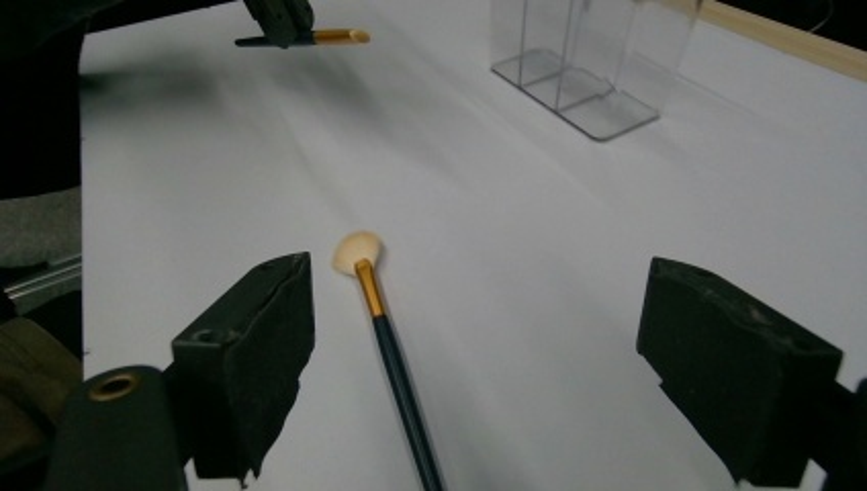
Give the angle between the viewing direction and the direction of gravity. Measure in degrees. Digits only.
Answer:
42
